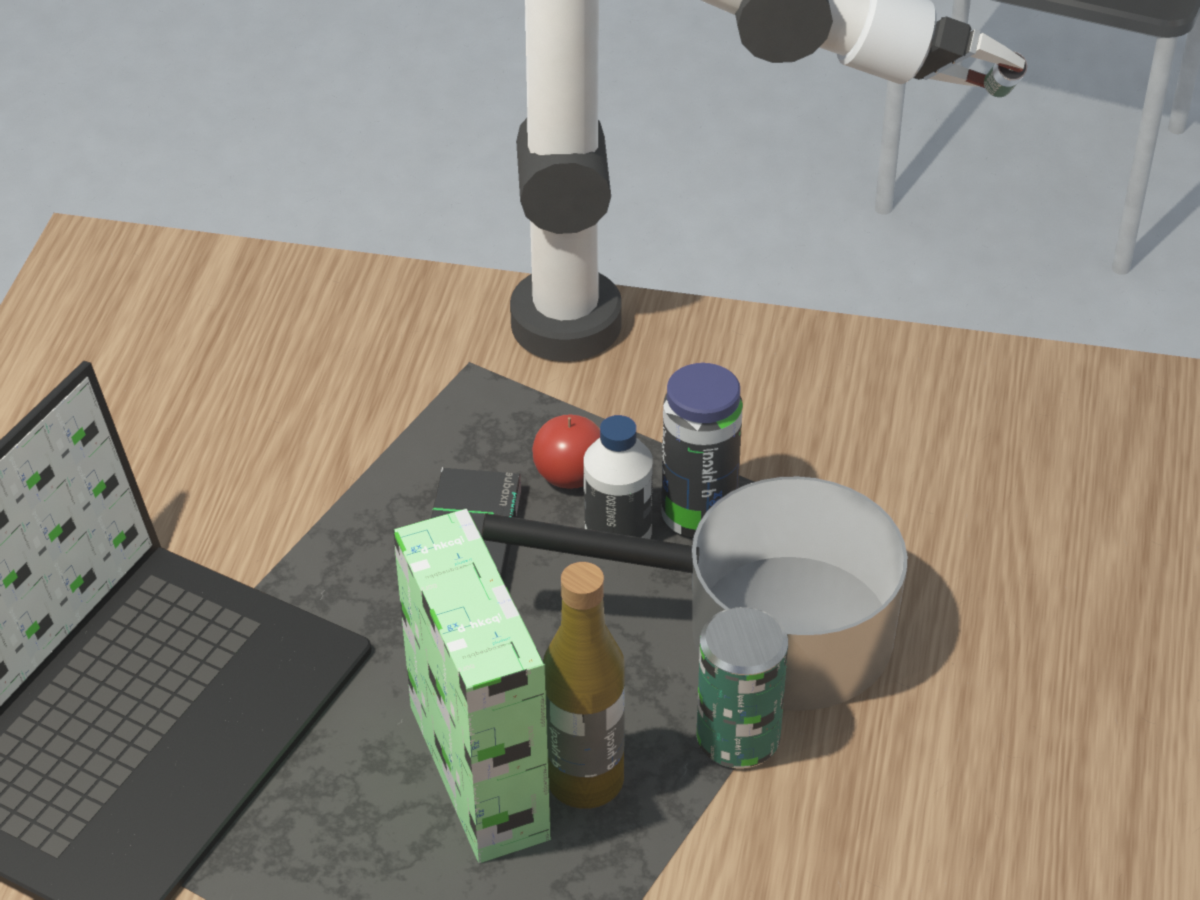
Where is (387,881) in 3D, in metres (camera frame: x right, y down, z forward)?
(-0.159, 0.322, 1.726)

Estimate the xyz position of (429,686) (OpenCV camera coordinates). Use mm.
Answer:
(-128, 177, 1731)

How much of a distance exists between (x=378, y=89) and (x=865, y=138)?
2.678 feet

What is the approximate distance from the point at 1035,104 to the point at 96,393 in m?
2.351

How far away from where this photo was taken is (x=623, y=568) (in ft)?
6.389

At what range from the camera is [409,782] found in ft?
5.874

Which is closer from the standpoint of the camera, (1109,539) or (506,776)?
(506,776)

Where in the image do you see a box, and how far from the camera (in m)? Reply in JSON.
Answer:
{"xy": [474, 684], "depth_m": 1.592}

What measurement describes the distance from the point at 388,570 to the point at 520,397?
0.773 feet

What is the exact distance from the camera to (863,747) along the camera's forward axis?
5.950ft

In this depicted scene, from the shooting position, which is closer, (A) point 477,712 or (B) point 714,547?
(A) point 477,712

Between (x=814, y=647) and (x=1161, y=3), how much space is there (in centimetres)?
176.2

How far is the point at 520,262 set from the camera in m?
3.557

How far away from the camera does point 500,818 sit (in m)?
1.708

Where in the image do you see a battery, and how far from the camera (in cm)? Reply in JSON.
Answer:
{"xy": [1003, 79], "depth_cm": 197.0}

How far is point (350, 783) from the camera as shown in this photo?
1.790 meters

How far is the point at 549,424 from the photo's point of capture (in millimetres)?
1992

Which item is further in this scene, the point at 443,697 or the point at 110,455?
the point at 110,455

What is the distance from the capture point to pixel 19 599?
1.813 metres
